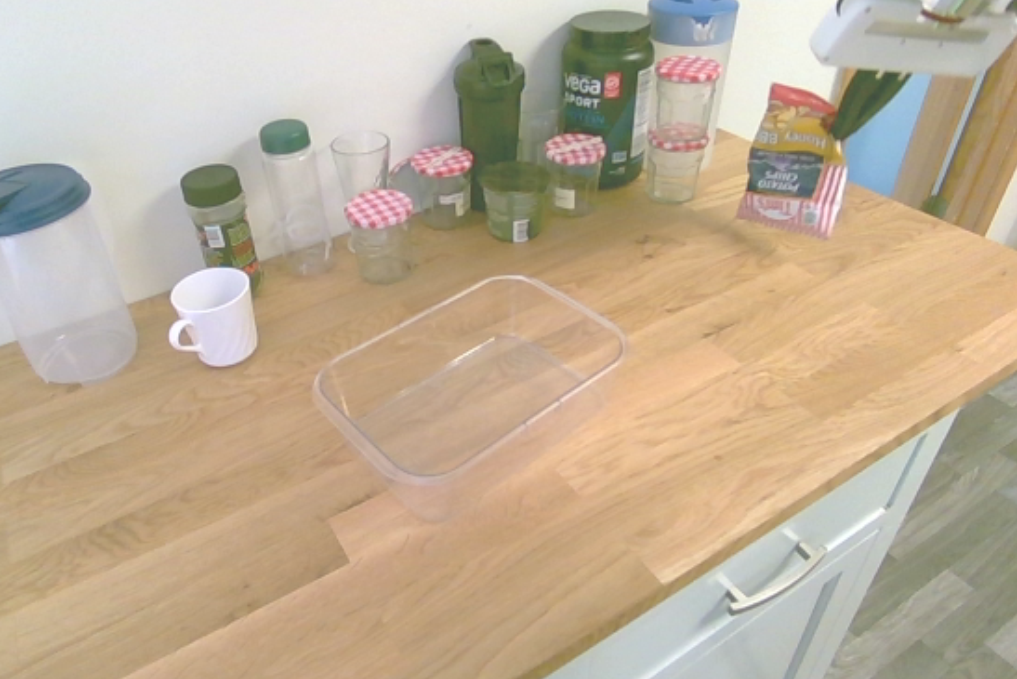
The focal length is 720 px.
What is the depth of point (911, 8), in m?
0.701
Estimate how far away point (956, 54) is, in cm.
74.7
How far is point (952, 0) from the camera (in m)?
0.674
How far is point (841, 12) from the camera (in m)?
0.710
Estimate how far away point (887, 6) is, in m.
0.696
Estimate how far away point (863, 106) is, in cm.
80.1
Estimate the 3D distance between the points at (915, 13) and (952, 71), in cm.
10.6
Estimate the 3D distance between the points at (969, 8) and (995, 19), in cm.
4.7
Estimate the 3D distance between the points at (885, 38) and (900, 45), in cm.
2.0
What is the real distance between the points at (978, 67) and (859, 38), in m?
0.158
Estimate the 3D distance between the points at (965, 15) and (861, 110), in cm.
13.8
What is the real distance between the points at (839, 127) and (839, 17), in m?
0.156
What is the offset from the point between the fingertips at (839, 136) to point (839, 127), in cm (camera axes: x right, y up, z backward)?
-0.8, 0.7, 1.4
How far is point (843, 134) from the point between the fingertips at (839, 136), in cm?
1.8
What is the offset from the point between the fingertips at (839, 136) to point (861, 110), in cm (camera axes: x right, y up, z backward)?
0.0, 1.8, 4.4
